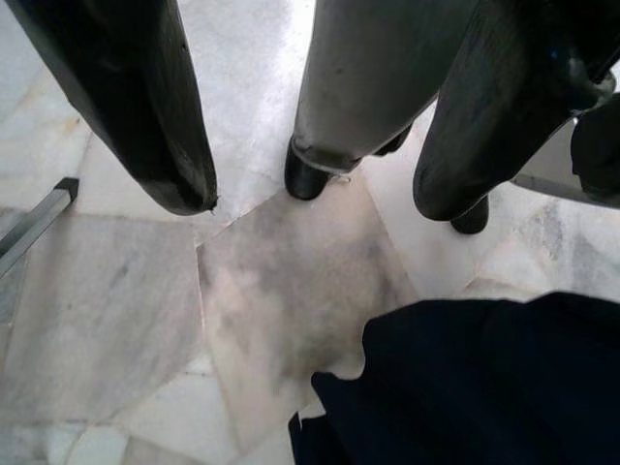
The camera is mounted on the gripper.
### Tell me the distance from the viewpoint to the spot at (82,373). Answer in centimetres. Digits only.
58.5

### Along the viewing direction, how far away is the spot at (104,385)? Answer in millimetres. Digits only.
588

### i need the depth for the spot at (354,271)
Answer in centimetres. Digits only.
62.5

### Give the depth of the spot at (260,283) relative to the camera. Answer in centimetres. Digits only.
61.1

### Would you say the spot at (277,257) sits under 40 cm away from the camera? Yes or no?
No

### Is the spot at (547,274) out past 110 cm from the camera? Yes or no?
No

